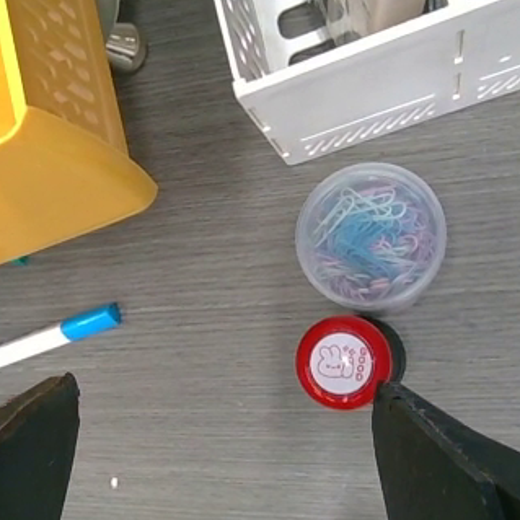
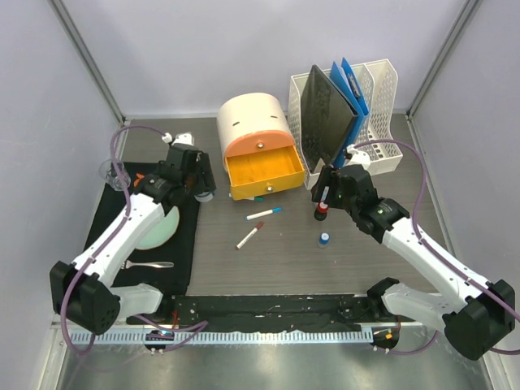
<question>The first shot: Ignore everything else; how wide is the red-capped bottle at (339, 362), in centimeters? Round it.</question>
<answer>The red-capped bottle at (339, 362) is approximately 4 cm in width.</answer>
